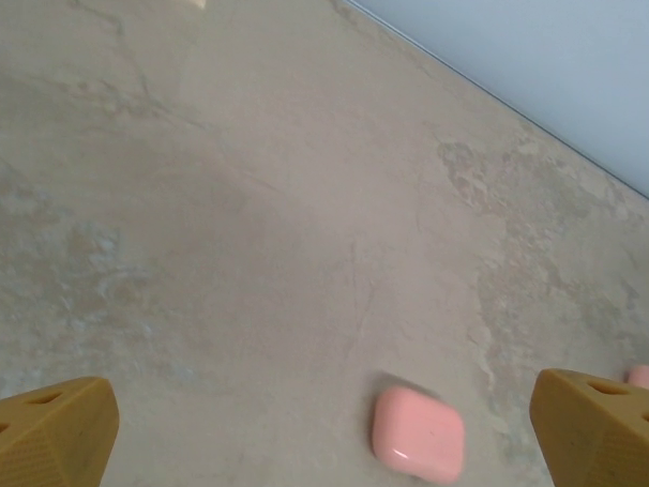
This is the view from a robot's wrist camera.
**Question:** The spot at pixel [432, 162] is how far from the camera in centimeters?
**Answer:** 39.0

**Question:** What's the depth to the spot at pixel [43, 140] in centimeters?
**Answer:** 21.8

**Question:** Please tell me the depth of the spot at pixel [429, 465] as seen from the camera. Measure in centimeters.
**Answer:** 23.0

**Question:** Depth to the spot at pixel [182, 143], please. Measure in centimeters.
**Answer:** 26.2

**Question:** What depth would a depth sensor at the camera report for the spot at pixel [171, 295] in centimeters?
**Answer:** 21.8

